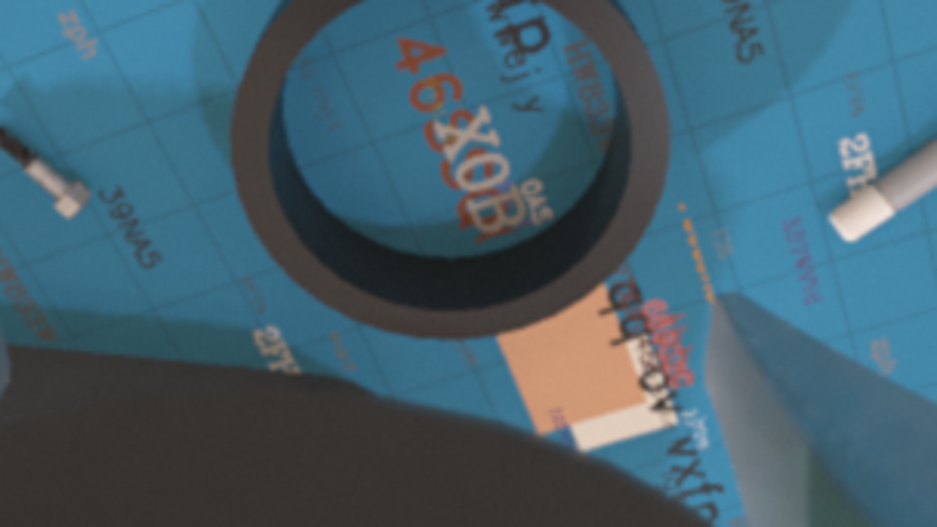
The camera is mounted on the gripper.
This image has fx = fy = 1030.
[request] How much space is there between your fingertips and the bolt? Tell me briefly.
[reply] Estimated at 13.3cm.
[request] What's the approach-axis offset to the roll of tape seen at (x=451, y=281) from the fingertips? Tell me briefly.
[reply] Approximately 9.6cm.
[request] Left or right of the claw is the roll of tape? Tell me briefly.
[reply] That's right.
